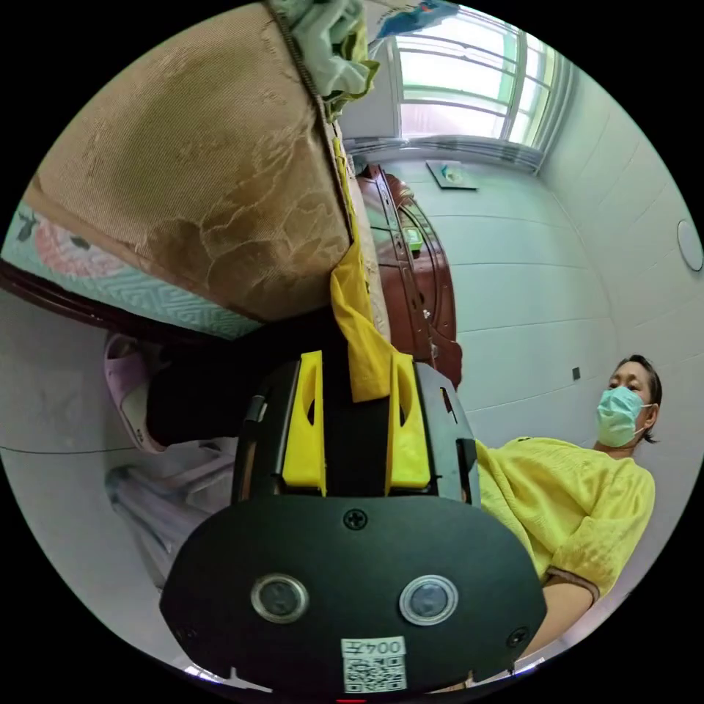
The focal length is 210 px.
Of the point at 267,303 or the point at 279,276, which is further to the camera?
the point at 267,303

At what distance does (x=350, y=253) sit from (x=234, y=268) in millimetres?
139

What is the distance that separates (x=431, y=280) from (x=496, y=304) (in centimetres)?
54.7

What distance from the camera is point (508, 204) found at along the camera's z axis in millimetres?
1385

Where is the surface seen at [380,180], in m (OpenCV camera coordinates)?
(0.215, -1.592, 1.426)

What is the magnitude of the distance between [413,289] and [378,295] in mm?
295

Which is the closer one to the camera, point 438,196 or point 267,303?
point 267,303

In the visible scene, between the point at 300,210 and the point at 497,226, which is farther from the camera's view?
the point at 497,226

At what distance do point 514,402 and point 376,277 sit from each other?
4.176 ft

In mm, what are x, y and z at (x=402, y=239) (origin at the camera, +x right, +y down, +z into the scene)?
(330, -841, 1294)

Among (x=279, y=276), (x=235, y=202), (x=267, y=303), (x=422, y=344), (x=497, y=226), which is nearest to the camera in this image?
(x=235, y=202)

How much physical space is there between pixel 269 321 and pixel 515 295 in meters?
1.770

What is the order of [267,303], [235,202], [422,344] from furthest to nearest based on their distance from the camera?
[422,344], [267,303], [235,202]

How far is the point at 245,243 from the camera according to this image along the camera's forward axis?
14.2 cm

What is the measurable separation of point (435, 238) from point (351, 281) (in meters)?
1.545

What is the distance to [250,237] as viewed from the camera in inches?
5.49

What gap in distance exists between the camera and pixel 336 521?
0.045 meters

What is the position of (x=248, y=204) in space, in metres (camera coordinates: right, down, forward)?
(-0.078, -0.112, 0.113)

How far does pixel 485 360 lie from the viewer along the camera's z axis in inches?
50.17

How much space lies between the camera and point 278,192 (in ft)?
0.390

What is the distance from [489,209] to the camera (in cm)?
141.4

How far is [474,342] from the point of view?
1304mm

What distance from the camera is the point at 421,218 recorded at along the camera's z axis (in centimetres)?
144.2
